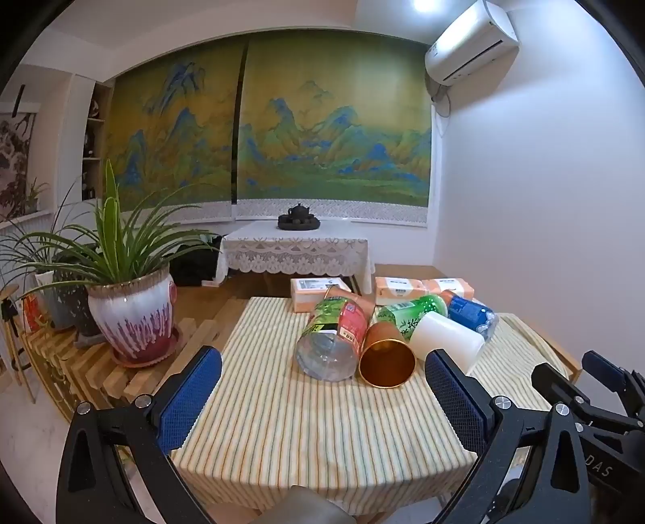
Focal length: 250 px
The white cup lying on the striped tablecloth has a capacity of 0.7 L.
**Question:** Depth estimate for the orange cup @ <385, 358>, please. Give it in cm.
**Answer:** 30.4

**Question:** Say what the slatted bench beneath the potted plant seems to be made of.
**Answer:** Wood

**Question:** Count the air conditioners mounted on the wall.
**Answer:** One

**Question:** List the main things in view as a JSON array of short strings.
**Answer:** ["potted plant", "bottles", "brown cup", "white cup", "tissue packs", "striped tablecloth", "teapot", "lace tablecloth", "landscape window blinds", "air conditioner", "gripper jaws"]

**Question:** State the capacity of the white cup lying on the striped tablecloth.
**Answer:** 0.7 L

